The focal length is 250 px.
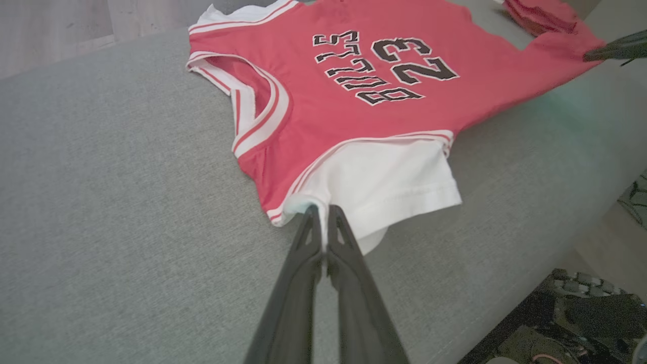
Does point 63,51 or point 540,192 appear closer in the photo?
point 540,192

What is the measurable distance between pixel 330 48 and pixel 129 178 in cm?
25.7

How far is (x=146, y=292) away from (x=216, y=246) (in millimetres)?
54

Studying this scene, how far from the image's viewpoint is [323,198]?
10.8 cm

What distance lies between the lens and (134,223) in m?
0.19

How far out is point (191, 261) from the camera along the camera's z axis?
17.9 cm

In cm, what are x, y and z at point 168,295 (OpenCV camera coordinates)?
(-10.7, 7.2, 16.8)

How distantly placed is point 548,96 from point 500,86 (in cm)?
13.3

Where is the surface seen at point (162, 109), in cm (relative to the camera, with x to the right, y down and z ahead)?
(-15.8, -8.1, 23.9)

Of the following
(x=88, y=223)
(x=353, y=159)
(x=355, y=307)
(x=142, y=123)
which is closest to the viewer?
(x=355, y=307)

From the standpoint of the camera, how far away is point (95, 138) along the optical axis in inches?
8.62

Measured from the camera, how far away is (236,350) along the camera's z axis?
160 mm

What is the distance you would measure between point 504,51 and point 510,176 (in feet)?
0.66

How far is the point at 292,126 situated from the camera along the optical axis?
0.23 meters

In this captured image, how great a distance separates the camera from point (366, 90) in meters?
0.27

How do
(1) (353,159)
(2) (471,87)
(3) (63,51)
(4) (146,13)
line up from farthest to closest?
1. (4) (146,13)
2. (3) (63,51)
3. (2) (471,87)
4. (1) (353,159)

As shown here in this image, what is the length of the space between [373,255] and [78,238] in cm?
22.6

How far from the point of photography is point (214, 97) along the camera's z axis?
9.92 inches

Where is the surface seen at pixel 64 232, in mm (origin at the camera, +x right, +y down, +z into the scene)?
(-197, 30, 179)

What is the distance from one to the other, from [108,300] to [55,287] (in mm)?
41

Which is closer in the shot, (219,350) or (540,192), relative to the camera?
(219,350)

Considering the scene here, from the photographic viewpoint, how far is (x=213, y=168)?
0.699 feet

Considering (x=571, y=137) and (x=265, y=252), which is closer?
(x=265, y=252)
